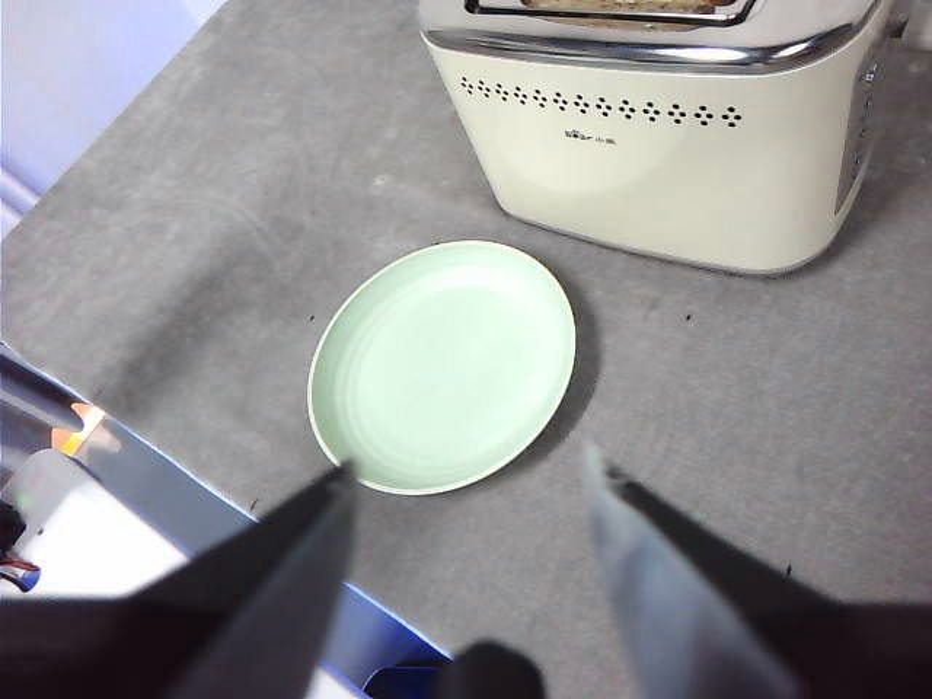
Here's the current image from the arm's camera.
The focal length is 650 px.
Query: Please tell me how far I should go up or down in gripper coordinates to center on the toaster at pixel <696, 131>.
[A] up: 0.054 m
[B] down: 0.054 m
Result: A
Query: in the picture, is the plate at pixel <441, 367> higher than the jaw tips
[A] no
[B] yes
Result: B
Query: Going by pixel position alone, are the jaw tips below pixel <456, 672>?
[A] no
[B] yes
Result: A
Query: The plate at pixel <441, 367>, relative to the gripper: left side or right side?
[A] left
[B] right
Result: A
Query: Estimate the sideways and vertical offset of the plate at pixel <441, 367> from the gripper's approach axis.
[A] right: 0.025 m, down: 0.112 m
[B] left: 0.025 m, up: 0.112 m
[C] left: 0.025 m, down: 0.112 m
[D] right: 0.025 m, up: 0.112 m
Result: C
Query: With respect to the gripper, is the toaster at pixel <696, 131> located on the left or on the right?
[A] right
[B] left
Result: A
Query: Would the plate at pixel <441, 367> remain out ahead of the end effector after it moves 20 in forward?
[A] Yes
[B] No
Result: B
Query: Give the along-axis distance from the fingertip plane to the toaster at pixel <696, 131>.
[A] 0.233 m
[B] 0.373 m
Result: A
